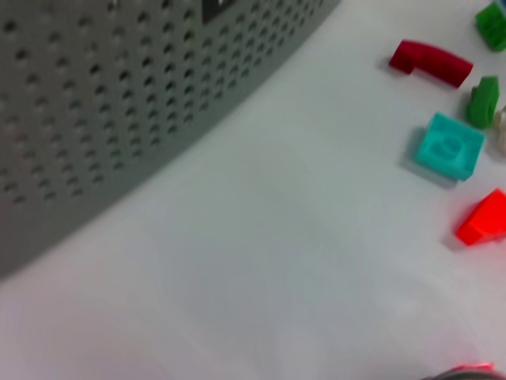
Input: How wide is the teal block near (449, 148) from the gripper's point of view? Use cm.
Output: 3.3 cm
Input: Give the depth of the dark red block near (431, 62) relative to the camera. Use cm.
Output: 31.4 cm
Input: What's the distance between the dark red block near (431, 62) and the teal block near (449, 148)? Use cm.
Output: 6.8 cm
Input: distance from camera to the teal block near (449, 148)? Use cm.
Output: 27.9 cm
